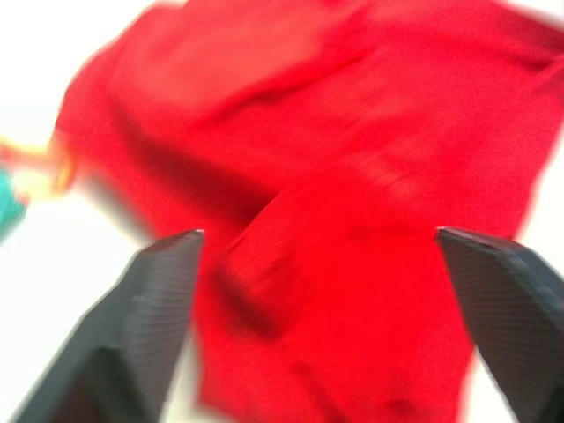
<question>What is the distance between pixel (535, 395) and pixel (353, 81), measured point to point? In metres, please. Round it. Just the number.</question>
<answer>0.17</answer>
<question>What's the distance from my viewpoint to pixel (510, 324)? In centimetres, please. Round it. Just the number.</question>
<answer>7</answer>
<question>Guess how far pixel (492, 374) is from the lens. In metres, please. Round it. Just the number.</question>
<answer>0.08</answer>
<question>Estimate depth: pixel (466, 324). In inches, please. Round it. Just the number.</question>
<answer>4</answer>
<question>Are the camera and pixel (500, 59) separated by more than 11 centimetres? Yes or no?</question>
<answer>Yes</answer>
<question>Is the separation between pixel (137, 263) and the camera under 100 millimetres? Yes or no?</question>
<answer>Yes</answer>
